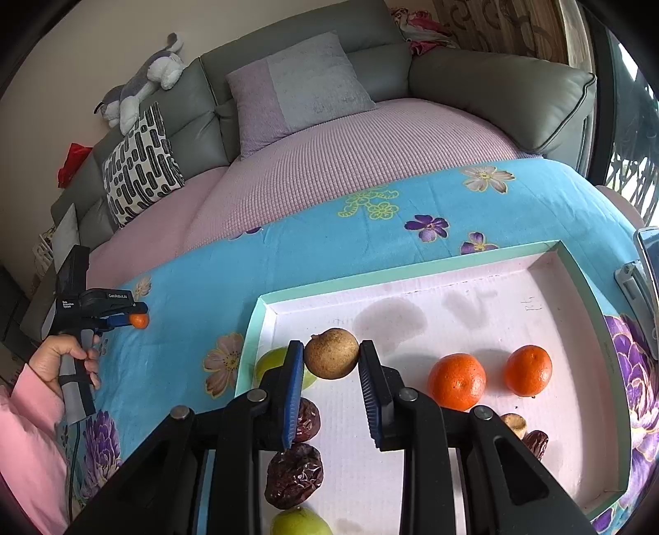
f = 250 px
<question>What distance is the fruit at (332, 353) from the camera at in inches? Leave out the unit.</question>
<answer>4.3</answer>
<question>Estimate how far the tray at (412, 268) lies from the fruit at (332, 353) in the physical scene. Report lengths in inches. Leave out the unit.</question>
<answer>4.6</answer>
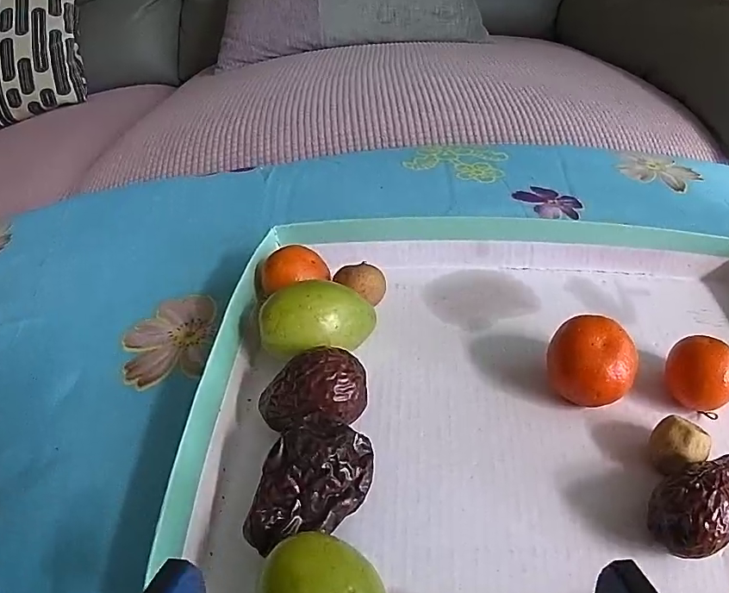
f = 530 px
<question>What distance is pixel (429, 572) from the camera at in inches? Leave out the unit.</question>
<answer>6.4</answer>
<question>Estimate how far the larger at (594, 359) lies from pixel (14, 431) in the physical scene. Report lengths in inches. Leave out the unit.</question>
<answer>11.3</answer>
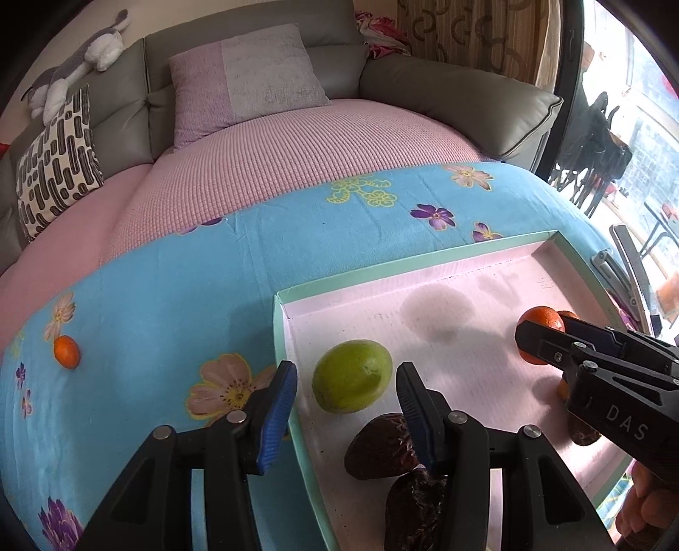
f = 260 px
<question>What distance is the blue flowered cloth at (170, 297) from the camera at in inches? Leave out the unit.</question>
<answer>8.1</answer>
<question>Estimate how far the green fruit at (352, 376) lies from pixel (146, 357) in the physical scene. Report lengths in inches. Leave out the unit.</question>
<answer>7.0</answer>
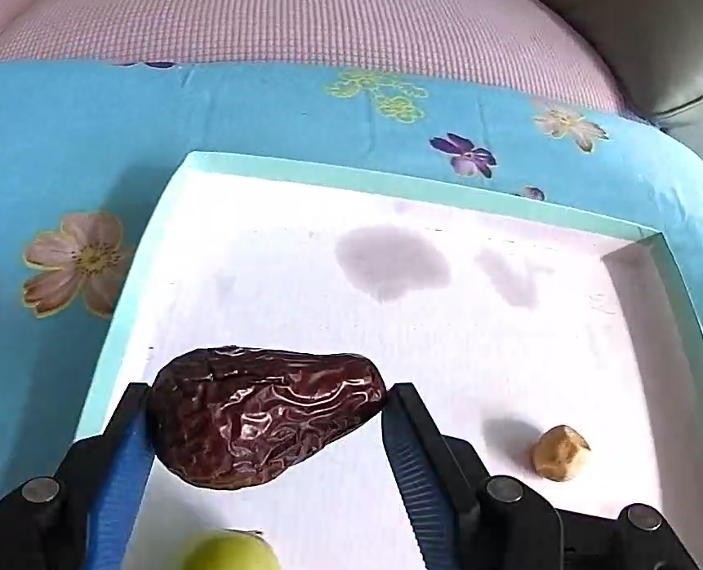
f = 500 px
<question>What distance is the small tan fruit at (560, 452) from the camera at in inches? Leave out the unit.</question>
<answer>7.4</answer>
<question>Estimate how far pixel (46, 538) lies from the large dark date at (264, 414) in the physical scene. Report lengths in inches. Leave out the unit.</question>
<answer>2.1</answer>
